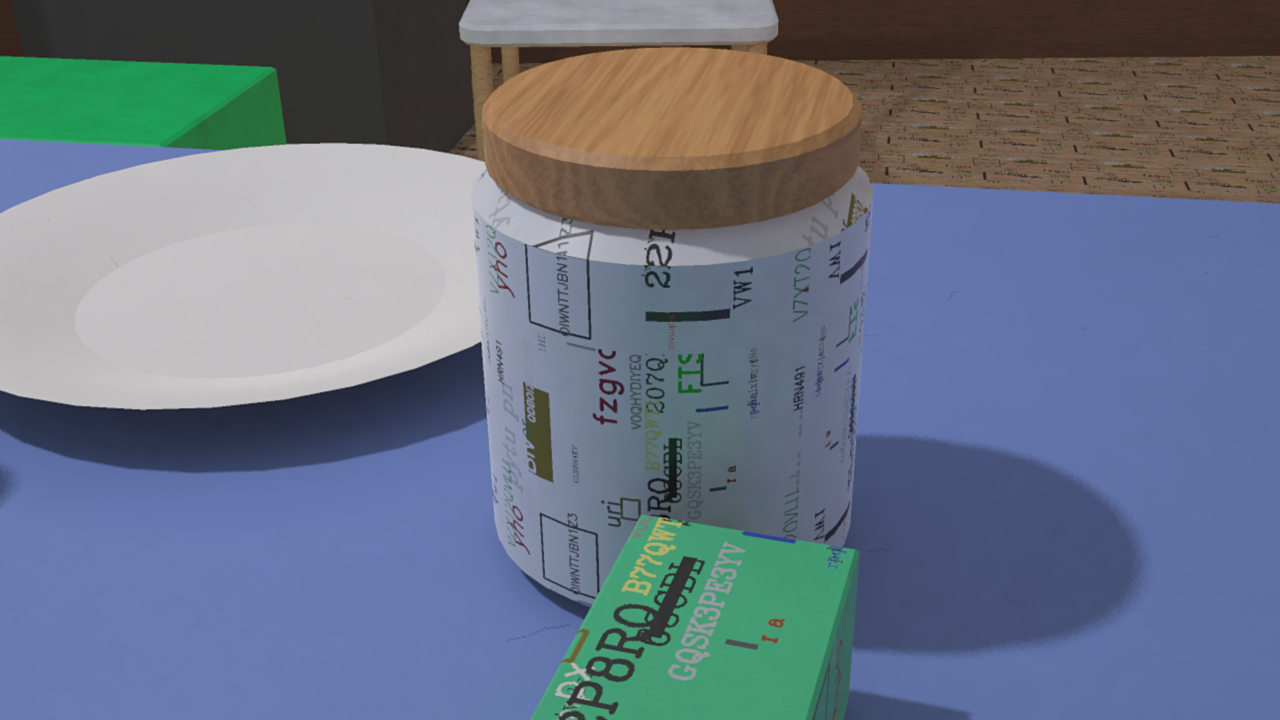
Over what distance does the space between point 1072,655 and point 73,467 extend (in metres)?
0.260

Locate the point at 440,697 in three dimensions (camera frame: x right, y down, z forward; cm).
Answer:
(-4.2, 7.1, 29.3)

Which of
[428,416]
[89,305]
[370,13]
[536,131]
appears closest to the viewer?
[536,131]

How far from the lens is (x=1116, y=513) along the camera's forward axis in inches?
13.80

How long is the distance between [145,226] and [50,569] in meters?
0.199

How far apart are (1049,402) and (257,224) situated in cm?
29.1

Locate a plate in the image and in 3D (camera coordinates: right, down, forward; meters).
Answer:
[239, 276], at (-0.137, -0.029, 0.476)

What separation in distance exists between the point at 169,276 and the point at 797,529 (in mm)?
267

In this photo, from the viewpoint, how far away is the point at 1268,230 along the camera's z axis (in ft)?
1.675

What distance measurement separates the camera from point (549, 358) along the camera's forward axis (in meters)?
0.286

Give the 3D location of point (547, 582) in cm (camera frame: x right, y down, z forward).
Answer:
(-2.1, 5.1, 31.6)

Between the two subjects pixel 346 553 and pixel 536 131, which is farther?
pixel 346 553

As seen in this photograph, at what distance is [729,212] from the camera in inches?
10.52

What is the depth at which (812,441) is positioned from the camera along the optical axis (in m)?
0.299

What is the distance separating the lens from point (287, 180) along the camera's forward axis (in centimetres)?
53.3

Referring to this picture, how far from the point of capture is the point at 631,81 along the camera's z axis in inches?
12.05

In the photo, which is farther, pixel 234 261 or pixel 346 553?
pixel 234 261

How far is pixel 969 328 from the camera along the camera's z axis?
17.44 inches
